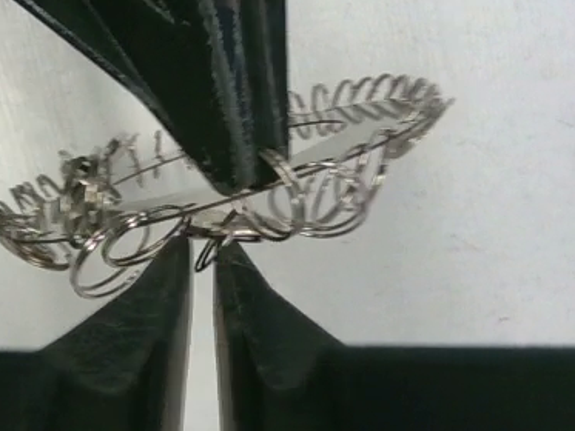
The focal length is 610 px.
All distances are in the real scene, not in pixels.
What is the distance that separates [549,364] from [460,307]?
0.381 metres

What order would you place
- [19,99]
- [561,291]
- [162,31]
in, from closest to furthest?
1. [162,31]
2. [19,99]
3. [561,291]

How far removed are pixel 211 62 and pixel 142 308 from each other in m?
0.045

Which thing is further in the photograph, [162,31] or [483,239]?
[483,239]

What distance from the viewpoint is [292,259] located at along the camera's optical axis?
37.4 centimetres

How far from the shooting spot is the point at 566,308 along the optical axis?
16.47 inches

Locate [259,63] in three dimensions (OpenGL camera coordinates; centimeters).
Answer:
(-0.5, 2.8, -11.1)

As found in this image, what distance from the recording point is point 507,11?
0.382m

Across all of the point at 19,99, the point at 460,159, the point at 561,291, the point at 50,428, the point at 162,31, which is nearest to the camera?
the point at 50,428

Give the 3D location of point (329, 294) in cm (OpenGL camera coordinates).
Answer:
(2.4, -4.8, -38.3)

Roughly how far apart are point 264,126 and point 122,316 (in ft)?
0.151

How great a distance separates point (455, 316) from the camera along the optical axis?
40.3 cm

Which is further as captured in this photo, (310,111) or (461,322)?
(461,322)

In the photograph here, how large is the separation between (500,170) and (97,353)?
14.00 inches

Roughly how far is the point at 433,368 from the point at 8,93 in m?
0.343

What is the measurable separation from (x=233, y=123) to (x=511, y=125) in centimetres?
31.9

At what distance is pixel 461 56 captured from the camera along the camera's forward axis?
380mm

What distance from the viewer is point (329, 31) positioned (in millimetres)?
360

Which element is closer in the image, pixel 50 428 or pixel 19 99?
pixel 50 428

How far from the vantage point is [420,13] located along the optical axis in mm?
370

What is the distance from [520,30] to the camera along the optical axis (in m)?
0.385

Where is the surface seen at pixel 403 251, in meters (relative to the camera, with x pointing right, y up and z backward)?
(0.070, -0.022, -0.389)

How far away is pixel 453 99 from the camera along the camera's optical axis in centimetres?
38.2
